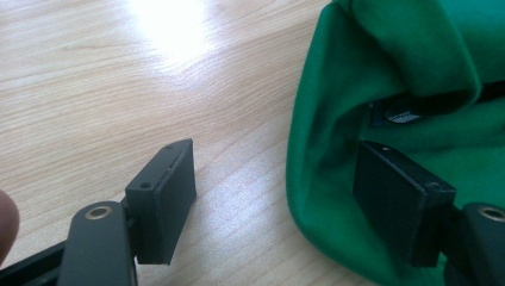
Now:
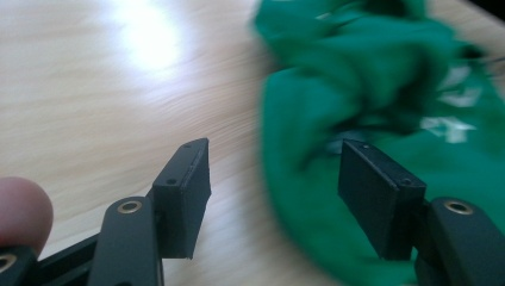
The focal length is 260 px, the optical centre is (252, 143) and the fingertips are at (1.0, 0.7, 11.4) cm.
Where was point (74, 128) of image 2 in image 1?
[86, 107]
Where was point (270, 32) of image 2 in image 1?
out of view
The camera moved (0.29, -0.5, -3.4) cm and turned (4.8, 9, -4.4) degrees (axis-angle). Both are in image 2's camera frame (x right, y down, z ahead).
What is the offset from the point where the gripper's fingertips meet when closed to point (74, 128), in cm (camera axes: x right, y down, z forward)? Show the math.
Match in image 1: (86, 107)
Lens distortion: small
Corrected for the turn = (86, 107) rotated by (-4.8, -9, 4.4) degrees = (27, 110)
Shift in x = 27 - 74 = -47 px
Pixels from centre = 27 - 252 = -225 px
Depth = (focal length * move right - pixels from centre * move ahead) / shift = (260 * 0.29 - (-225) * (-3.4)) / (-47) = (75.4 - 765) / (-47) = -689.6 / (-47) = 14.7 cm
Right of the camera = (x - centre x) * depth / focal length = (74 - 252) * 14.7 / 260 = -10.1 cm
Down from the camera = (y - centre y) * depth / focal length = (128 - 143) * 14.7 / 260 = -0.8 cm
From the fingertips = (right, down, depth) - fingertips = (-10.1, -0.8, 14.7) - (1.0, 0.7, 11.4) = (-11.1, -1.5, 3.3) cm
Between the fingers? no
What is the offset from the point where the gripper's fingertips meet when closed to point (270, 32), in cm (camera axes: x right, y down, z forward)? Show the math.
Match in image 1: out of view, so can't triangulate
Estimated depth ≈ 20.0 cm
Right of the camera = (x - centre x) * depth / focal length = (270 - 252) * 20.0 / 260 = 1.4 cm
Down from the camera = (y - centre y) * depth / focal length = (32 - 143) * 20.0 / 260 = -8.5 cm
From the fingertips = (right, down, depth) - fingertips = (1.4, -8.5, 20.0) - (1.0, 0.7, 11.4) = (0.4, -9.2, 8.6) cm
Between the fingers? no
